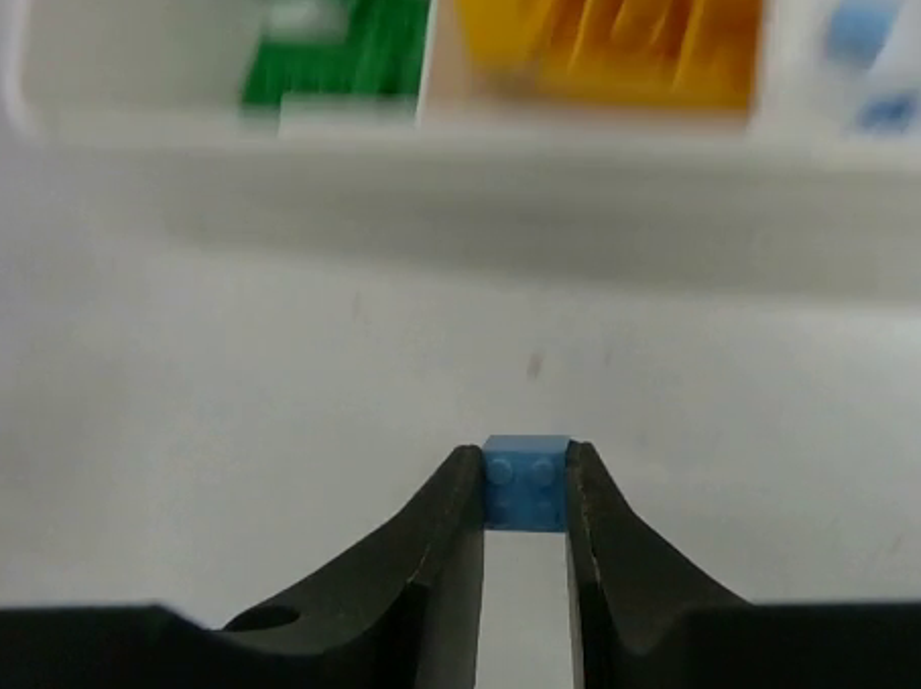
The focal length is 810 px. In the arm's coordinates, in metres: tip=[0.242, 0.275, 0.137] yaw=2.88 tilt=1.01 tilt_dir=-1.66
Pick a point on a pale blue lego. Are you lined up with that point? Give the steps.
Pale blue lego: at (521, 464)
Where the gripper would land if it went straight down: (526, 463)
Error right in the image ≈ 0.000 m
Error up in the image ≈ 0.000 m
Image right, in the arm's axes = (cos(yaw), sin(yaw)) = (cos(2.88), sin(2.88)) = (-0.966, 0.259)
Image up, in the arm's axes = (-sin(yaw), cos(yaw)) = (-0.259, -0.966)
Move = error right × image right + error up × image up = 0.000 × (-0.966, 0.259) + 0.000 × (-0.259, -0.966) = (0.000, 0.000) m
New position = tip + move = (0.242, 0.275) + (0.000, 0.000) = (0.242, 0.275) m
Distance to move = √(0.000² + 0.000²) = 0.000 m
Lined up (within 0.02 m)? 0.000 < 0.02, so yes
